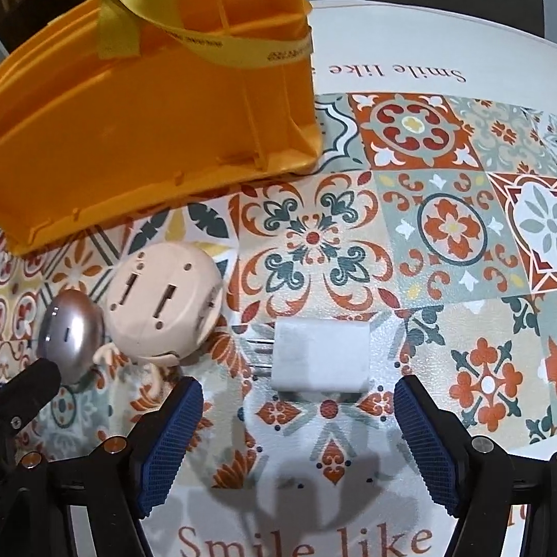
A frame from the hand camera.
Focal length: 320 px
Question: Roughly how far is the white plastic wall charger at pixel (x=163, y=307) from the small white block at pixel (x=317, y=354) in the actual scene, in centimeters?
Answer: 7.8

